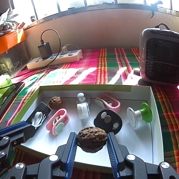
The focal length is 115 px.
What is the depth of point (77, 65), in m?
0.383
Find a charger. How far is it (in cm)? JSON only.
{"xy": [44, 50], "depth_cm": 41.5}
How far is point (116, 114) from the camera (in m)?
0.171
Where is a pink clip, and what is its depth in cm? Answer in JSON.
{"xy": [58, 121], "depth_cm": 18.8}
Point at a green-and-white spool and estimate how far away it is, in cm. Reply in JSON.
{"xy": [139, 115], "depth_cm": 16.1}
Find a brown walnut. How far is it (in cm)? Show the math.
Pixel: (92, 138)
Endpoints: (76, 137), (106, 141)
Size in pixels = √((106 − 76)² + (141 − 137)²) = 30 px
True size ≈ 3.0 cm
Distance from the camera = focal length × true size / size in pixels = 115 × 3.0 / 30 = 11.5 cm
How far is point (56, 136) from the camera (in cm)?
18.9
